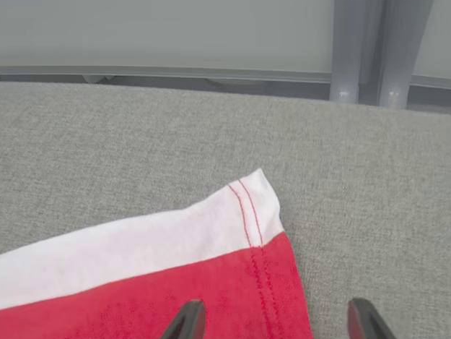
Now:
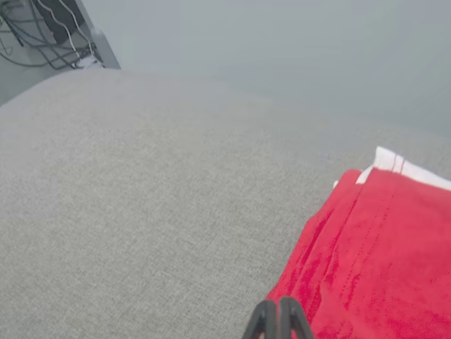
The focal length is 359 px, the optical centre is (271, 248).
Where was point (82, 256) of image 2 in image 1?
out of view
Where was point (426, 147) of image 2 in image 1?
[123, 141]
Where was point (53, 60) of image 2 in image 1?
out of view
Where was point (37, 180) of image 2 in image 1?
out of view
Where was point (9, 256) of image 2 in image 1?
out of view
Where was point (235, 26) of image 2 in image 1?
out of view
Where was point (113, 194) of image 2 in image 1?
out of view
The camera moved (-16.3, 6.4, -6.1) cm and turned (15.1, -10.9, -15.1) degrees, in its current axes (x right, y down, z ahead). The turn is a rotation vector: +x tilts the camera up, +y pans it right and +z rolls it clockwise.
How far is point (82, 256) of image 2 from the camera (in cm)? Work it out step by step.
In image 1: out of view, so can't triangulate
Depth by eye ≈ 26.3 cm
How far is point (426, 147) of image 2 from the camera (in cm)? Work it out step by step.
In image 1: (123, 141)
Lens distortion: small
Corrected for the turn = (123, 141) rotated by (-15.1, 10.9, 15.1) degrees = (220, 218)
Parallax in x = 220 − 426 = -206 px
Pixels from centre = 220 − 271 = -51 px
Depth = (focal length × move right − pixels from centre × move ahead) ÷ parallax = (359 × (-16.3) − (-51) × (-6.1)) ÷ (-206) = (-5851.7 − 311.1) ÷ (-206) = -6162.8 ÷ (-206) = 29.9 cm
